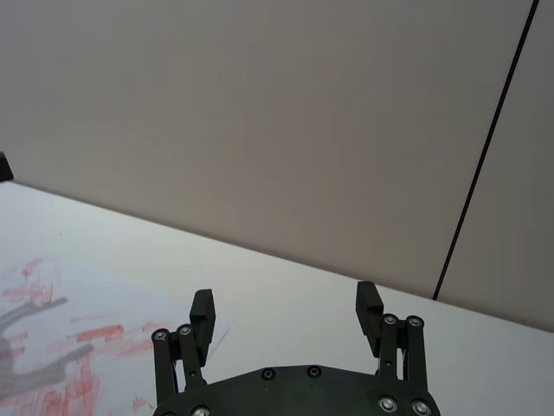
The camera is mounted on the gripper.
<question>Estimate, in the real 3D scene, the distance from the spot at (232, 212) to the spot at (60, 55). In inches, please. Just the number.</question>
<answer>12.4</answer>
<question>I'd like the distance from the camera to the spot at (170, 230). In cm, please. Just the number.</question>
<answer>50.1</answer>
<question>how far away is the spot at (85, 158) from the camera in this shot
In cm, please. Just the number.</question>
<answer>52.1</answer>
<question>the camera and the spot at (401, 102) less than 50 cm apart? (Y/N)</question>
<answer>Y</answer>
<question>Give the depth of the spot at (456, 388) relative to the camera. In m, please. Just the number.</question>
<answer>0.305</answer>
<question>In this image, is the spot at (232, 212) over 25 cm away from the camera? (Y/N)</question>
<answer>Y</answer>
